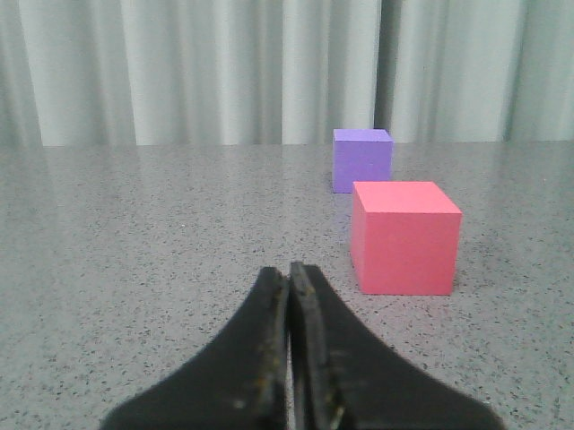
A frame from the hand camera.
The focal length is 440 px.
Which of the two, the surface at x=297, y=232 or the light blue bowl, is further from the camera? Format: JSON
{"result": null}

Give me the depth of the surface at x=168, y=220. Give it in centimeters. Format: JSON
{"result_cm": 41.5}

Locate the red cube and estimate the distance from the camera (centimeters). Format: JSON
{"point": [404, 237], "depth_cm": 28.2}

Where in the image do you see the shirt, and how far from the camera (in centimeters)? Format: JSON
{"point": null, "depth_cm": null}

